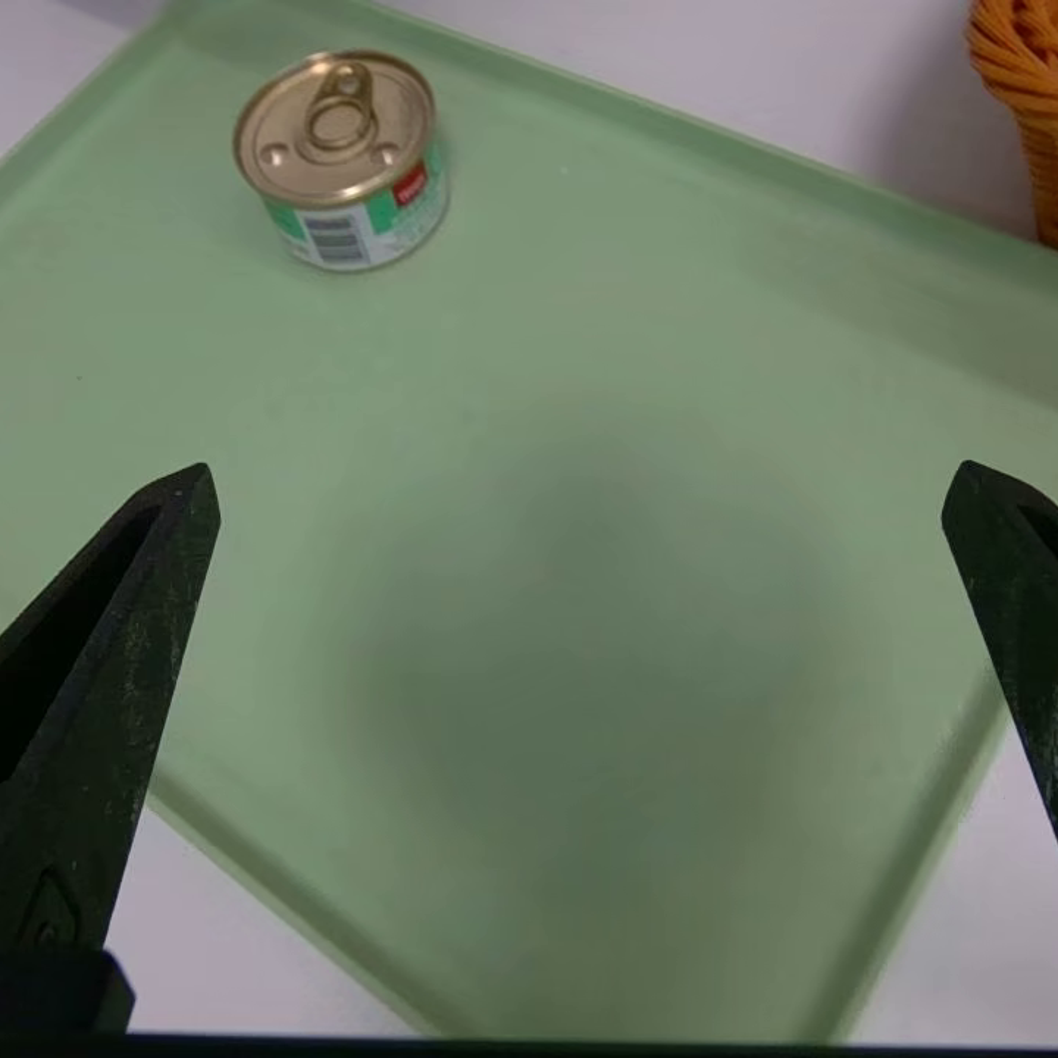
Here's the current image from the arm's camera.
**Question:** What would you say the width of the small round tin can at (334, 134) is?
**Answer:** 2.4 inches or so.

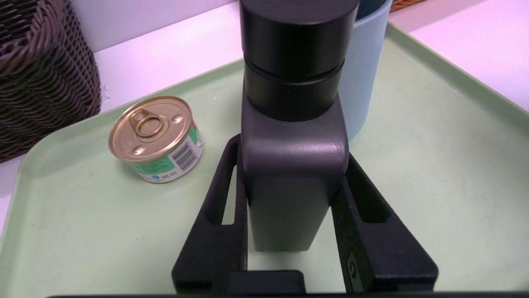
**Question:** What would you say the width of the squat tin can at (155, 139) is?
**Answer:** 2.4 inches or so.

